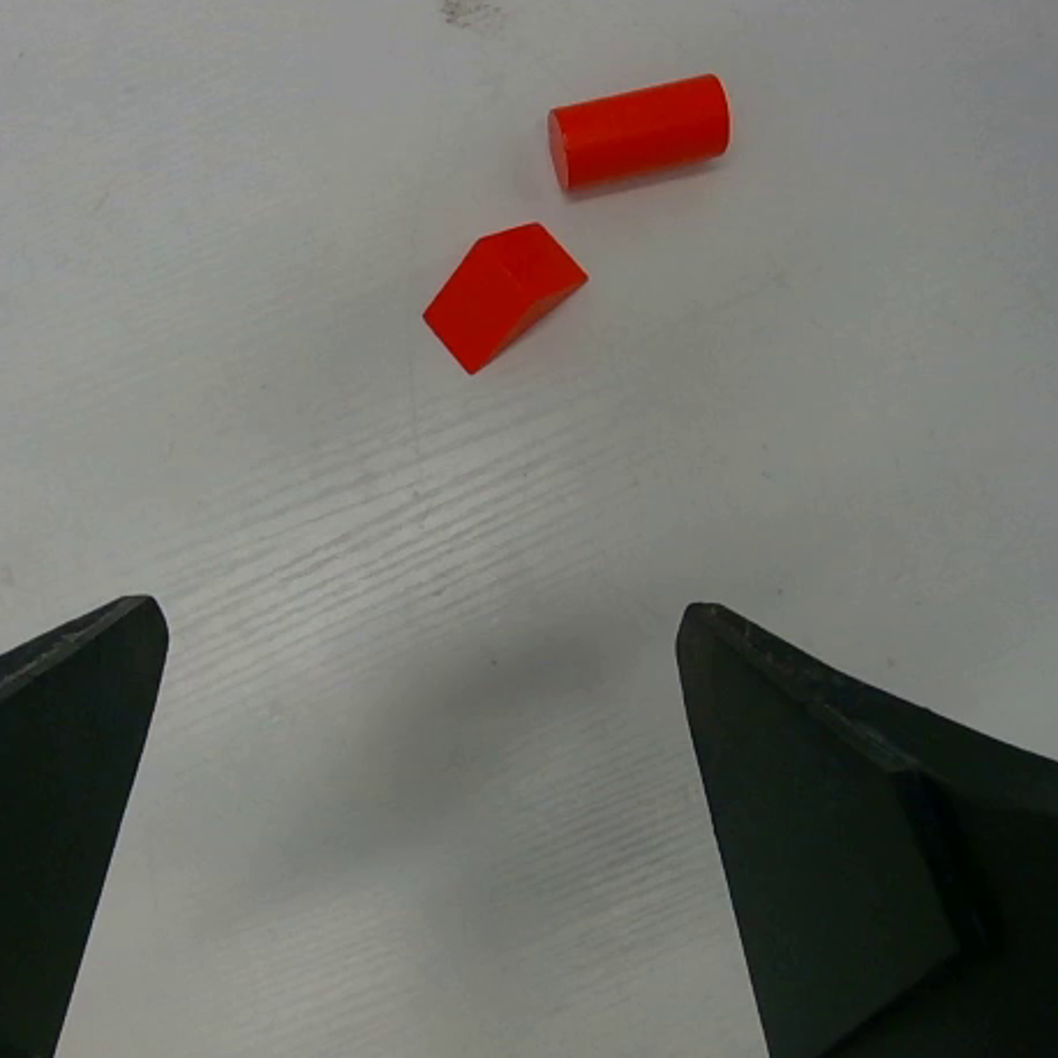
Query: narrower than 1 cm, the red wedge @ (504, 296)? Return a boolean.
Result: False
Query: How long is the red wedge @ (504, 296) in actual size? Use centimetres. Round it.
Result: Roughly 4 cm
Query: How far from the red cylinder @ (641, 132) is the red wedge @ (504, 296)? Use centimetres. Round it.
Result: Roughly 6 cm
